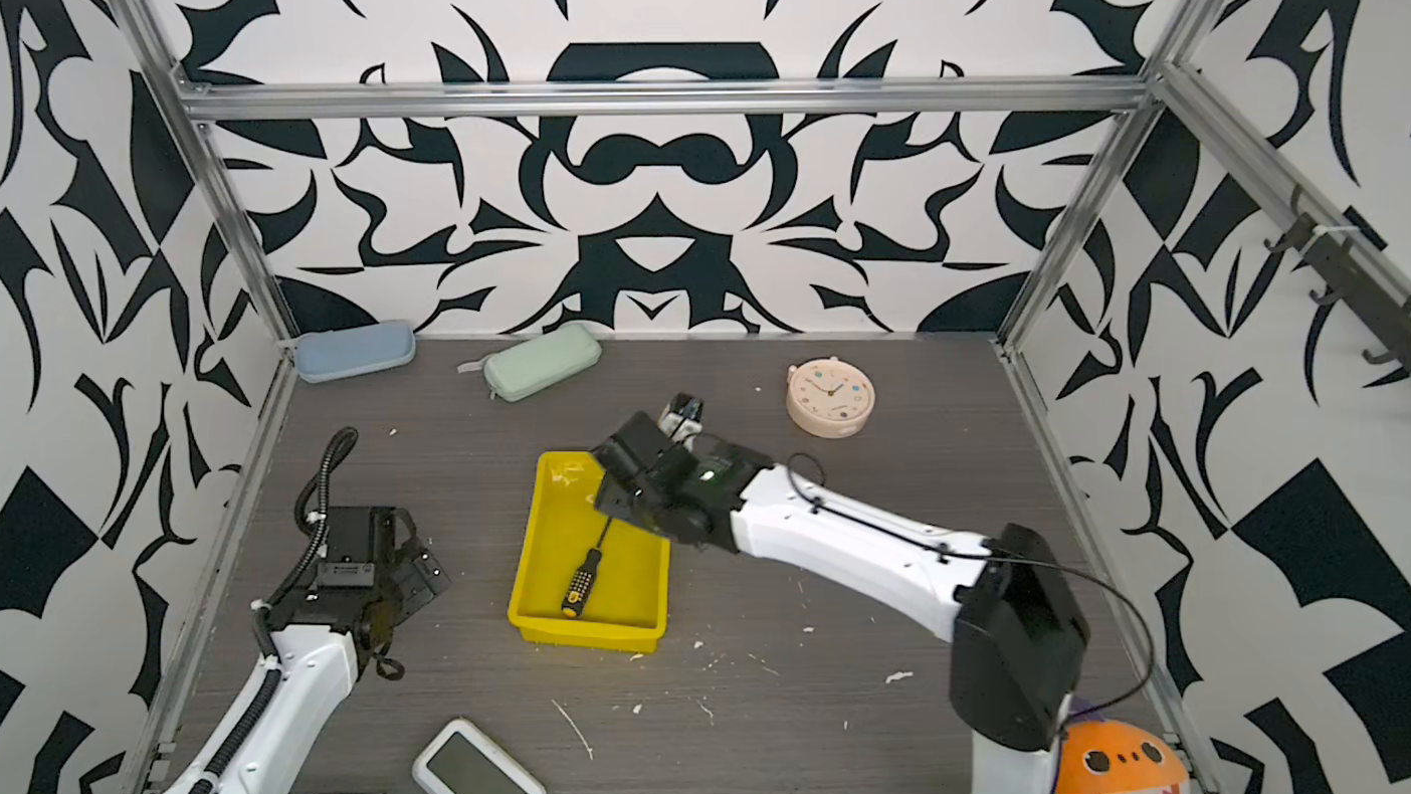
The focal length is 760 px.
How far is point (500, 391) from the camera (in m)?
1.14
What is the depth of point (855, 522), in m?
0.55
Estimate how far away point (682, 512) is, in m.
0.61
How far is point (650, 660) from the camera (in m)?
0.90
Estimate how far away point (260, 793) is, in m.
0.45
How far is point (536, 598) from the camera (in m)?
0.94
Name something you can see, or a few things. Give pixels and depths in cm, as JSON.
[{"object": "blue pencil case", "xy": [327, 356], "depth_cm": 118.8}, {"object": "black corrugated cable hose", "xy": [261, 621], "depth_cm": 59.4}, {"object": "green pencil case", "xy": [521, 371], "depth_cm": 116.7}, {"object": "white digital display device", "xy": [467, 781], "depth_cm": 77.2}]
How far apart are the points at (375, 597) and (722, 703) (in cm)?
43.6
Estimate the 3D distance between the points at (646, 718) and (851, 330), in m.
0.73
